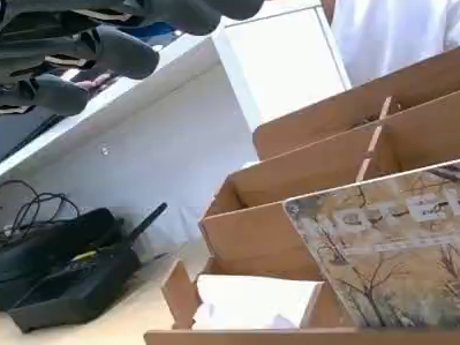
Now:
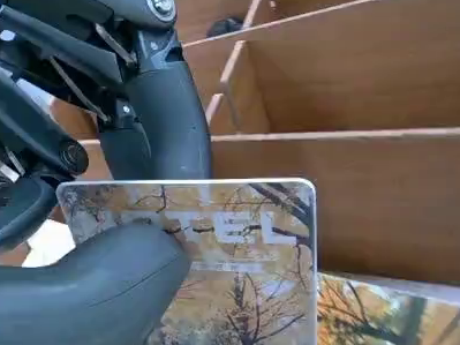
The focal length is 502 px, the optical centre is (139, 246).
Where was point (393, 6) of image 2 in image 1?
out of view
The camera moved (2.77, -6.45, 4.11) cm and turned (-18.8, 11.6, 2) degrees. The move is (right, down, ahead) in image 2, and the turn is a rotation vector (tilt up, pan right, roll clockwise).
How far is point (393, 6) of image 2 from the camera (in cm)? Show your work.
Same point in image 1: out of view, so can't triangulate
Depth ≈ 16.4 cm
